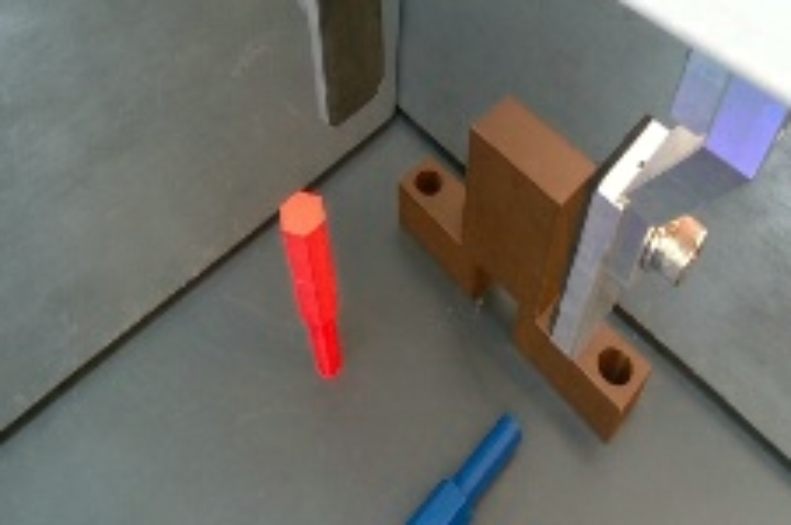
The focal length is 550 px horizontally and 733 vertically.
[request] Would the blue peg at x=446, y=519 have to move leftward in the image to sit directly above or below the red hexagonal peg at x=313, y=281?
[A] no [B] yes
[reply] B
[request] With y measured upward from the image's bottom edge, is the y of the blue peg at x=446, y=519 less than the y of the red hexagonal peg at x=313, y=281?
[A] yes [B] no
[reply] A
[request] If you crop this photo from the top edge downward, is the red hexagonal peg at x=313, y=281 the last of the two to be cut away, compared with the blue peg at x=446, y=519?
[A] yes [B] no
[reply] B
